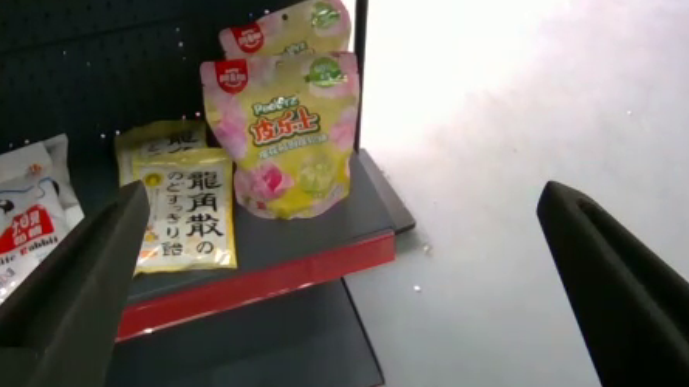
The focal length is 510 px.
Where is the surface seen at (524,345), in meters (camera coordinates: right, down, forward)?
(0.405, 0.346, 1.185)

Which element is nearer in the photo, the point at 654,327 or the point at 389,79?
the point at 654,327

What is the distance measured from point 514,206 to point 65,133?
1.158 meters

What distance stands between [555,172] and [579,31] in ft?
2.277

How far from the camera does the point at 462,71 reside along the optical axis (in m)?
1.788

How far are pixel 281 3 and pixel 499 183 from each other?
99.8 centimetres

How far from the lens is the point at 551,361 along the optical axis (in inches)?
46.11

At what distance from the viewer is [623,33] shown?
1974 millimetres

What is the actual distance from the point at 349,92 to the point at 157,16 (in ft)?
0.935

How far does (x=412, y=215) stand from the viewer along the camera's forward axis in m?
1.412

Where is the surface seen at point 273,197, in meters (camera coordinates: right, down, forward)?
(-0.088, 0.005, 0.635)

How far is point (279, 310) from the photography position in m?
1.044

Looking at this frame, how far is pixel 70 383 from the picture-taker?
0.079m

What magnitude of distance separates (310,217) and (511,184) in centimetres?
100.1

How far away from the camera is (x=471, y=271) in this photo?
130.1cm

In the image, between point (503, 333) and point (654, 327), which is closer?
point (654, 327)

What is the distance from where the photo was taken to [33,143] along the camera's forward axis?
715mm

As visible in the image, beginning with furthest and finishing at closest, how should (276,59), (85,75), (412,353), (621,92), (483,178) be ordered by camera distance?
1. (621,92)
2. (483,178)
3. (412,353)
4. (85,75)
5. (276,59)

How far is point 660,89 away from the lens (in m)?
1.816

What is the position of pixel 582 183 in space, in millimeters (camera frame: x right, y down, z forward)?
(684, -27, 1547)

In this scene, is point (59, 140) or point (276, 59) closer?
point (276, 59)

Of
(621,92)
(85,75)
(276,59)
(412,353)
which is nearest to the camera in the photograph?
(276,59)

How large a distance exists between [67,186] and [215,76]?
0.285 metres
